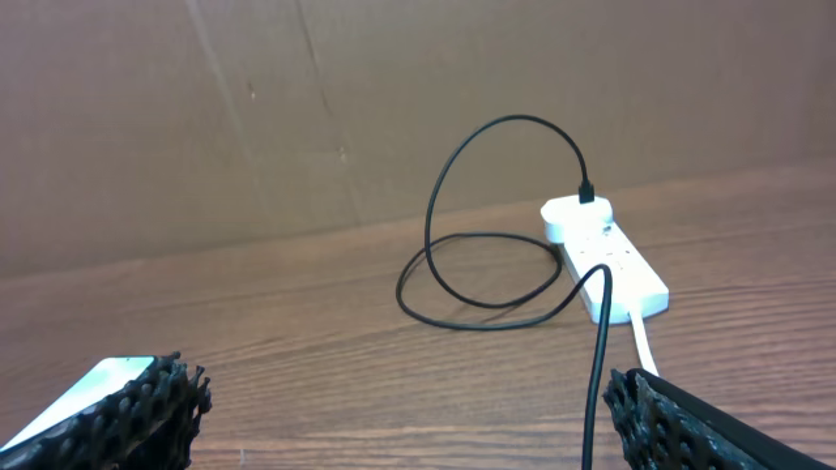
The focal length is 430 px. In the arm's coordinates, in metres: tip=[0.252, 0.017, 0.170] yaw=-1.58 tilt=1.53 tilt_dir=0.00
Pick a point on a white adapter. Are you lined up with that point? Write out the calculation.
White adapter: at (588, 235)
Going straight down, the gripper lands: below the picture
Gap right in the picture ~ 0.148 m
Gap up in the picture ~ 0.318 m
Picture right, in the arm's axes = (cos(yaw), sin(yaw)) = (cos(-1.58), sin(-1.58)) = (-0.009, -1.000)
Picture up, in the arm's axes = (-sin(yaw), cos(yaw)) = (1.000, -0.009)
Move = gap right * picture right + gap up * picture up = 0.148 * (-0.009, -1.000) + 0.318 * (1.000, -0.009) = (0.317, -0.151) m
Goal = tip + move = (0.252, 0.017) + (0.317, -0.151) = (0.569, -0.134) m
Length of the move = sqrt(0.317**2 + (-0.151)**2) = 0.351 m
Lined up (within 0.02 m)? 0.351 >= 0.02, so no
